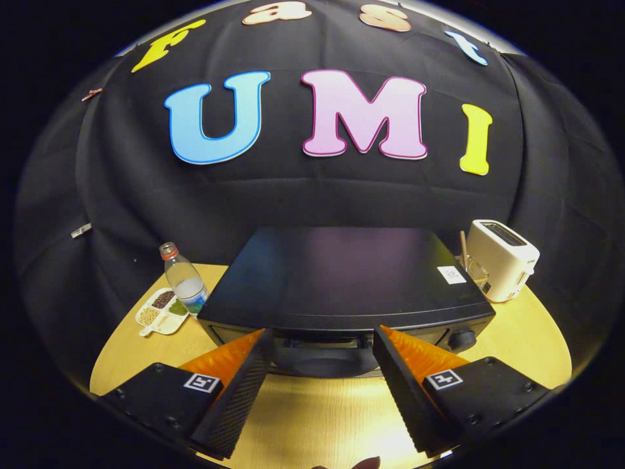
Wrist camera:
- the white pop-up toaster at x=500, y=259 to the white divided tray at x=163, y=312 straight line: 34.2 inches
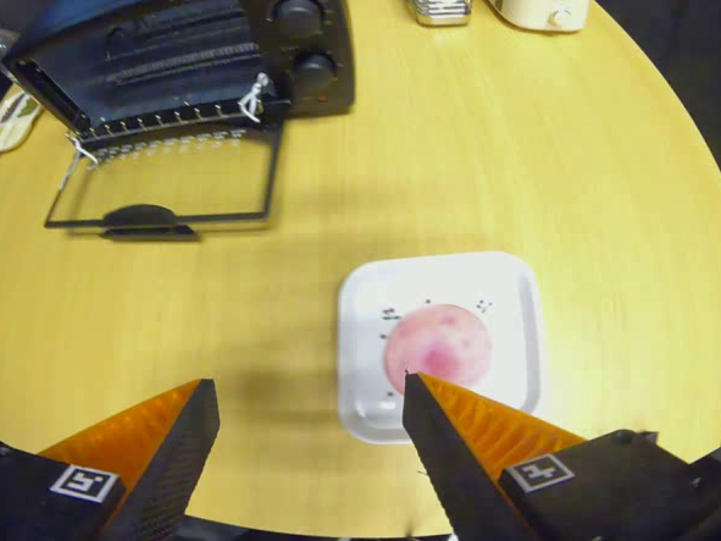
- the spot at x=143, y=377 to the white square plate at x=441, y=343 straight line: 9.9 inches
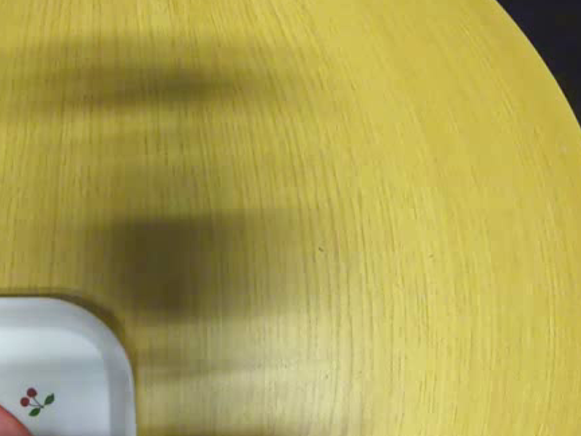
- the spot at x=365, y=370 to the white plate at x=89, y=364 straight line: 4.3 inches
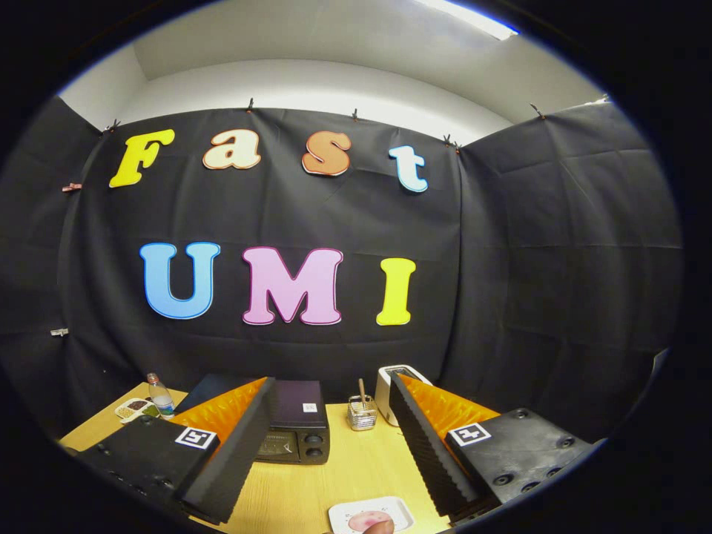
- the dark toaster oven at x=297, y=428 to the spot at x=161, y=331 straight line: 27.7 inches
